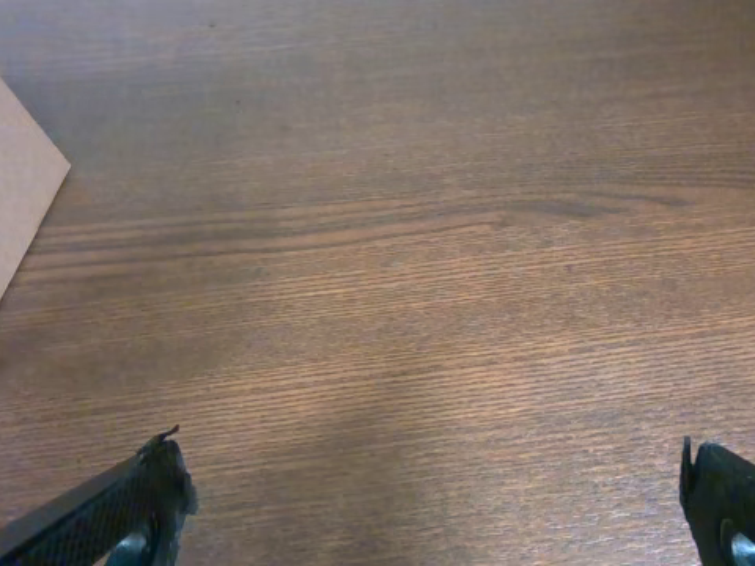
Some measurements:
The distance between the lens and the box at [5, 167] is 23 cm.
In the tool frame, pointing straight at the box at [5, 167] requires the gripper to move up.
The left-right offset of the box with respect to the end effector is 20 cm left.
